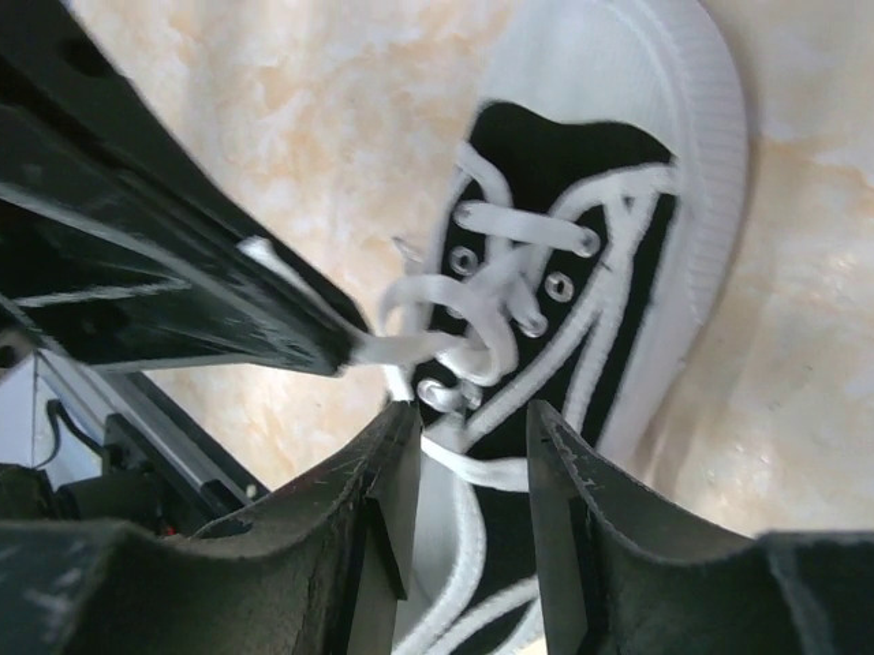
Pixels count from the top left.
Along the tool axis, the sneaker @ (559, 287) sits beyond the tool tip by 5 cm.
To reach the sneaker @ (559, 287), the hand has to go right.
